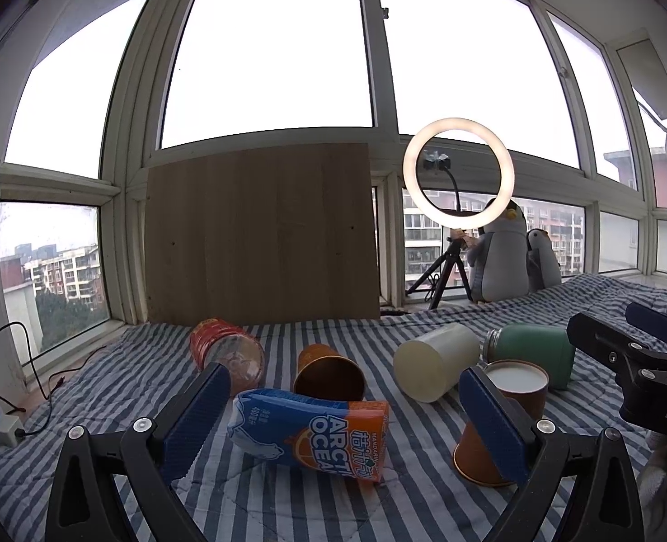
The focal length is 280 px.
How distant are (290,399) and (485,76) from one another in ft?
3.461

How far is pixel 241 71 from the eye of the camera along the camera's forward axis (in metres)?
0.601

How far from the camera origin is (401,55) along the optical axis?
643 millimetres

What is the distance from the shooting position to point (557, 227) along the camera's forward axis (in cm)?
78.0

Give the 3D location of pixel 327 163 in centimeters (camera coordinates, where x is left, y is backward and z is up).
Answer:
(1.4, -59.7, 24.3)

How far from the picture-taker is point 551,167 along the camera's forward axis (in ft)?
2.224

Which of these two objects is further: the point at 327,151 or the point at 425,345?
the point at 327,151

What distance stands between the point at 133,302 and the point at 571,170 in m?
1.522

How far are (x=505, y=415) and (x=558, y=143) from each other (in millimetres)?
1180

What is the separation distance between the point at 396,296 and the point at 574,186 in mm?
824

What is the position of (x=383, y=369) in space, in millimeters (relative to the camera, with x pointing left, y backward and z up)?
(-68, -360, -134)

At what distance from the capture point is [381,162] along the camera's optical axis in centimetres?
63.6

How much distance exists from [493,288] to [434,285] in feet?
0.553

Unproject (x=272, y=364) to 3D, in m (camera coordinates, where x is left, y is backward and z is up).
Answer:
(0.092, -0.395, -0.139)

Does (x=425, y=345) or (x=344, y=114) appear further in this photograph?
(x=344, y=114)

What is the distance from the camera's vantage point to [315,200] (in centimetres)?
59.6

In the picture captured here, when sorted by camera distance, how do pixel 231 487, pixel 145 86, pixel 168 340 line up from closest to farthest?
pixel 231 487 < pixel 168 340 < pixel 145 86

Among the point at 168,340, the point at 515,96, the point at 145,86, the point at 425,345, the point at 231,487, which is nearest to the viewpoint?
the point at 231,487

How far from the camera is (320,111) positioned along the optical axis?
63.9 cm

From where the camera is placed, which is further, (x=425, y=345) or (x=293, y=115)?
(x=293, y=115)

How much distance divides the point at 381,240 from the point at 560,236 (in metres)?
0.733

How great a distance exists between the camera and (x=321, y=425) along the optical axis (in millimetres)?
176

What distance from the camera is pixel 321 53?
0.611m
